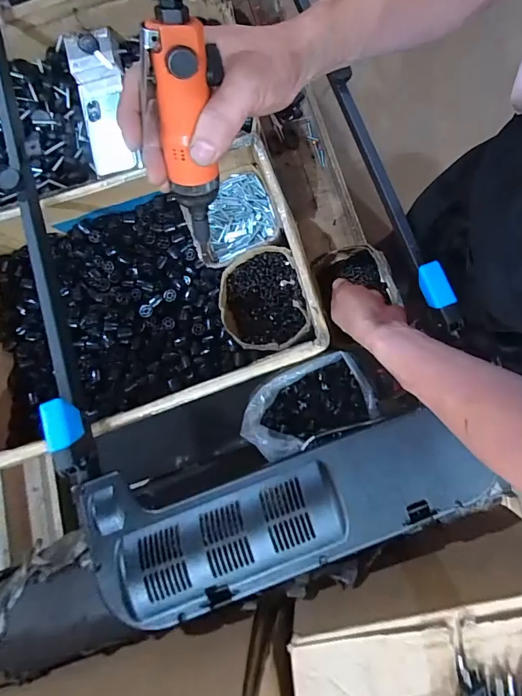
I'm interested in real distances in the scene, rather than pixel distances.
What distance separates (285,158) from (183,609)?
710mm

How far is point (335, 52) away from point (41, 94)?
0.722 m

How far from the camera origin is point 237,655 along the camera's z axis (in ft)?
1.806

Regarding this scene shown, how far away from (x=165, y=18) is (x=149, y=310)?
0.520 meters

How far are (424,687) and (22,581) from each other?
48.1cm

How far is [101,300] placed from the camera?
2.366ft

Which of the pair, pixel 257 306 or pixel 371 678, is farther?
pixel 257 306

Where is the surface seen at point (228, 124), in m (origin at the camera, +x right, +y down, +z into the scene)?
(-0.023, -0.159, 0.258)

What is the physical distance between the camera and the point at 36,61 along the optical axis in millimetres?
714

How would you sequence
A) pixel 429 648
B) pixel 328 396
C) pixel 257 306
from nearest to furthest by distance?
pixel 429 648 < pixel 328 396 < pixel 257 306

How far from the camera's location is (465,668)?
1.711ft

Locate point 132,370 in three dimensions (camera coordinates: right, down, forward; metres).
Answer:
(-0.200, 0.013, 0.719)

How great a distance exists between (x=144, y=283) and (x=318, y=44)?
52.0 centimetres

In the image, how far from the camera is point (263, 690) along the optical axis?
0.551m

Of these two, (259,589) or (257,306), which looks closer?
(259,589)

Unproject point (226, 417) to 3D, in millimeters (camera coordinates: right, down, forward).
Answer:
(-63, 115, 949)

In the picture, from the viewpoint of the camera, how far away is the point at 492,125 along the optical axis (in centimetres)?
73.1

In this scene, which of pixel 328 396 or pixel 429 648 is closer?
pixel 429 648

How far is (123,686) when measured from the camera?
576mm

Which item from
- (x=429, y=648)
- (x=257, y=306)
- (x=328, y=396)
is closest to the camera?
(x=429, y=648)

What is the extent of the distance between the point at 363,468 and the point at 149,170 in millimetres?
407

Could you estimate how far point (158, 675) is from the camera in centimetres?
57.1

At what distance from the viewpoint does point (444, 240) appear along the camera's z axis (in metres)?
0.578
